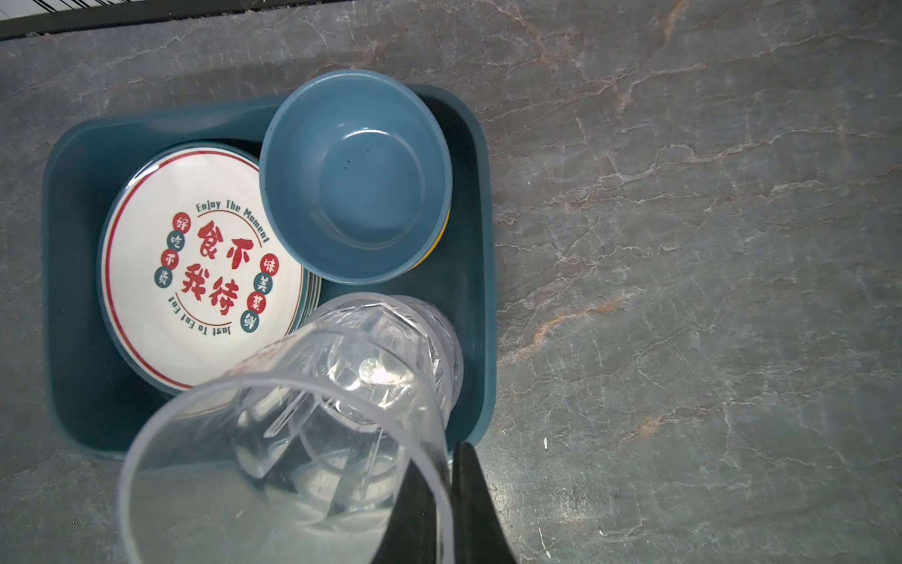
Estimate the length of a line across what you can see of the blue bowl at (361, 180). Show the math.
Physical size ≈ 11.6 cm
Edge pixels: (259, 177), (452, 177)
Apparent size = 452 − 259 = 193 px
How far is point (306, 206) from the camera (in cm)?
21.2
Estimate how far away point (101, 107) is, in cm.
33.1
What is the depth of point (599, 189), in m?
0.27
